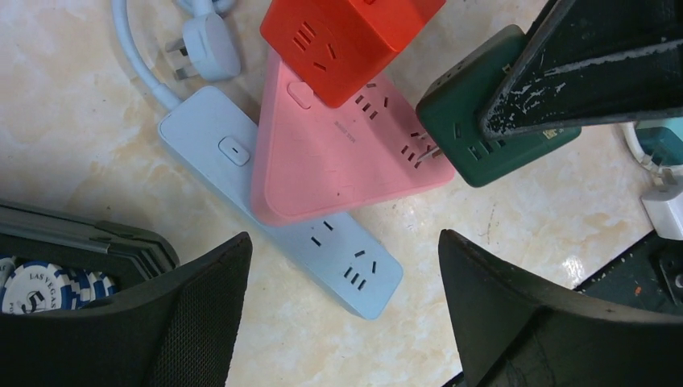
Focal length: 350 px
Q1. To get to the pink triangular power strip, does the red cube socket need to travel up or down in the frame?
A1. down

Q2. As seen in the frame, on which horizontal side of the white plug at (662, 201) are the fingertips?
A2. left

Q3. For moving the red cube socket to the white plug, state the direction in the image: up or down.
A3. down

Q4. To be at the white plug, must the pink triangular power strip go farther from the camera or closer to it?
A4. farther

